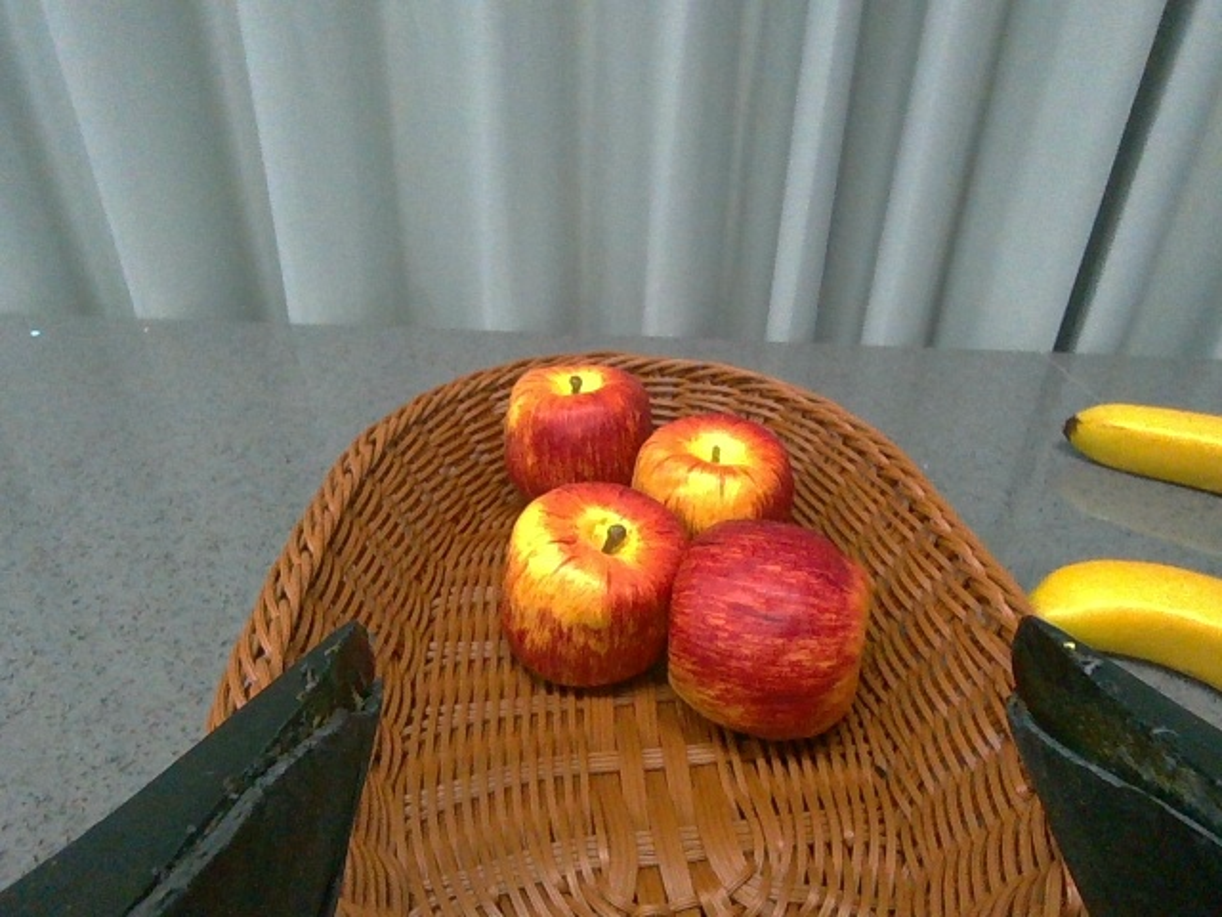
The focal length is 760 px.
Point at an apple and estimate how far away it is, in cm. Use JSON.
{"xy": [770, 602], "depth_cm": 22.6}
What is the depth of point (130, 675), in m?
0.291
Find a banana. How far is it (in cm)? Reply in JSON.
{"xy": [1165, 444], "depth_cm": 43.1}
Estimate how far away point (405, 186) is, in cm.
61.9
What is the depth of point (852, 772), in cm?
24.6
